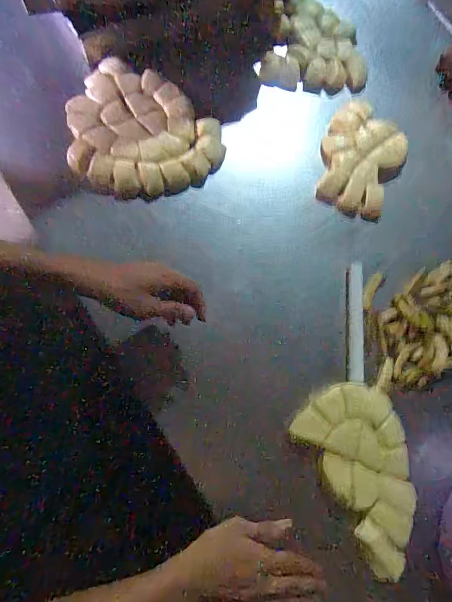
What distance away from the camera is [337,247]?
2.037 ft

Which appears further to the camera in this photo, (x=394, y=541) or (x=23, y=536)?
(x=394, y=541)

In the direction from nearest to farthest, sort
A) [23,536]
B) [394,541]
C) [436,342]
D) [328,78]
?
1. [23,536]
2. [394,541]
3. [436,342]
4. [328,78]

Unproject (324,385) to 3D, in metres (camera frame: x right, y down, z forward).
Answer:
(0.145, 0.120, 0.554)

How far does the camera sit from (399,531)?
1.692 feet

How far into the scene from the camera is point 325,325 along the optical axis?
0.590m

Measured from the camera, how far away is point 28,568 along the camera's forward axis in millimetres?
360

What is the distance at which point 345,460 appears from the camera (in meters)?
0.530

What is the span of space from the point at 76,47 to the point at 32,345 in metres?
0.493

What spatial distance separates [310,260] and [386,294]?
0.444 feet

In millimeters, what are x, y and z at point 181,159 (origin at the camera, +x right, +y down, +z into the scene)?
(-70, -229, 593)

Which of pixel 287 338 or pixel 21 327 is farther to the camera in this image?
pixel 287 338

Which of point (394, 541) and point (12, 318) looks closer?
point (12, 318)

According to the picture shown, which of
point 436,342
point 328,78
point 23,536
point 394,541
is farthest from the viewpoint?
point 328,78

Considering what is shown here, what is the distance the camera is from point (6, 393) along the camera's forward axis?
0.399 metres

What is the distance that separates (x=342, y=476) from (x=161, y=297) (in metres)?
0.346

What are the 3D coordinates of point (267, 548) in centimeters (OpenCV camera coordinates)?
(5.1, 28.9, 46.8)

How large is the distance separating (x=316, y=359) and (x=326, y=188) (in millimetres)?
286

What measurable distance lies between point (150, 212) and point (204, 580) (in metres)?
0.487

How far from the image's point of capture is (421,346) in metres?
0.578

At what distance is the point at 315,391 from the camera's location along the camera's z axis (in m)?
0.552

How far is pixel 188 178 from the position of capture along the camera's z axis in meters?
0.602

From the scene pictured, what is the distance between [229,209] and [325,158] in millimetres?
199
